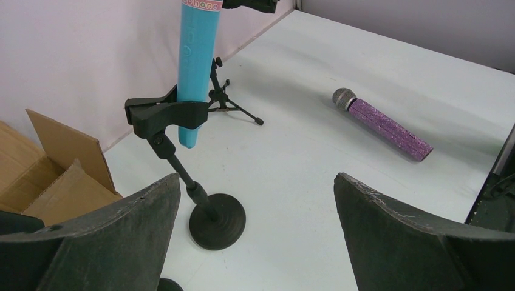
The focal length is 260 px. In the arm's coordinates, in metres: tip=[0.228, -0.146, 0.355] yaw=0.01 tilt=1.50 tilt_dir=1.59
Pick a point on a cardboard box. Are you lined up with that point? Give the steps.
Cardboard box: at (72, 179)
Spot straight below the gripper: (289, 281)
Gap right in the image ≈ -0.270 m
Gap up in the image ≈ 0.097 m
Image right, in the arm's axes = (cos(yaw), sin(yaw)) = (cos(0.01), sin(0.01)) = (1.000, 0.010)
Image up, in the arm's axes = (-sin(yaw), cos(yaw)) = (-0.010, 1.000)
Move = gap right × image right + gap up × image up = -0.270 × (1.000, 0.010) + 0.097 × (-0.010, 1.000) = (-0.271, 0.094) m
Target = tip + move = (0.228, -0.146) + (-0.271, 0.094) = (-0.043, -0.052) m
Length of the move = √((-0.271)² + 0.094²) = 0.287 m
Lined up (within 0.02 m)? 0.287 ≥ 0.02, so no
